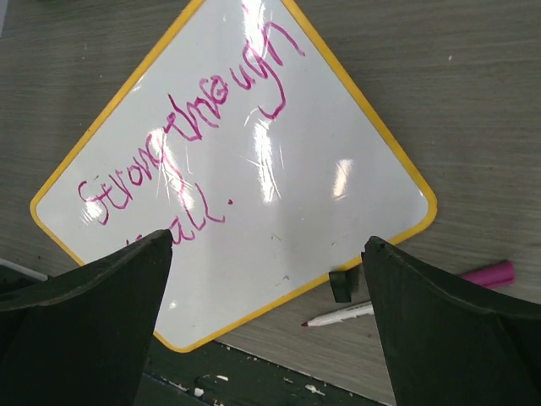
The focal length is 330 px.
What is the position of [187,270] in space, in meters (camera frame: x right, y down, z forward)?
(-0.075, 0.060, 0.295)

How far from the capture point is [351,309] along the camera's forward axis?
0.279 m

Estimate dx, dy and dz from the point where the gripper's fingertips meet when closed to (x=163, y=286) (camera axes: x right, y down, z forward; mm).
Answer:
(-43, 18, -9)

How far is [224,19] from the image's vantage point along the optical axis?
0.197 m

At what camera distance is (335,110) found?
0.209m

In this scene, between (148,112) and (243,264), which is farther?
(243,264)

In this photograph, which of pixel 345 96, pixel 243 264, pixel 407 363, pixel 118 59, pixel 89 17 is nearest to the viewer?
pixel 407 363

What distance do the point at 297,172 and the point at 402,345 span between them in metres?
0.146

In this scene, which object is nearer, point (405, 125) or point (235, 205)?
point (235, 205)

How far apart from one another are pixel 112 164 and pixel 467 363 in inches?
10.41

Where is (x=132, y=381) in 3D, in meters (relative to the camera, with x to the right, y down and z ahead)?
(-0.047, 0.060, 0.110)

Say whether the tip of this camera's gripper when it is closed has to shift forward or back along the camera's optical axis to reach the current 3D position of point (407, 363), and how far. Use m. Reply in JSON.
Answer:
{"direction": "back", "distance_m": 0.049}

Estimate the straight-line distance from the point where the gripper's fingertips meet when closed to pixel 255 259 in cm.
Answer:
12.8

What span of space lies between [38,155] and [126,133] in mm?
342

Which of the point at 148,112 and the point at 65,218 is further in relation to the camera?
the point at 65,218

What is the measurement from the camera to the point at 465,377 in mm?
72

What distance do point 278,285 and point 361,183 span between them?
113mm

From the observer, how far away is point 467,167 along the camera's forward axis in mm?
261

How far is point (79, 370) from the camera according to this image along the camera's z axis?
0.079 metres

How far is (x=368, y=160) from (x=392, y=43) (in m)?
0.144

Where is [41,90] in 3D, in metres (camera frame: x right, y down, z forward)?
(-0.354, -0.173, 0.505)

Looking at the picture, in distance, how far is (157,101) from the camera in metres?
0.231

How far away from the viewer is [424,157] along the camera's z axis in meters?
0.274

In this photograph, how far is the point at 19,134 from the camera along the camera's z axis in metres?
0.517

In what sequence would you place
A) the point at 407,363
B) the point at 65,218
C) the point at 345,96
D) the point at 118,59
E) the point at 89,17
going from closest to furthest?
the point at 407,363
the point at 345,96
the point at 65,218
the point at 118,59
the point at 89,17

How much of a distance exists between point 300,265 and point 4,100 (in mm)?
586

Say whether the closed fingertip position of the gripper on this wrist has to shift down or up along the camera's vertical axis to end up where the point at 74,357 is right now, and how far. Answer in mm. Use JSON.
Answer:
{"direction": "down", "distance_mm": 18}
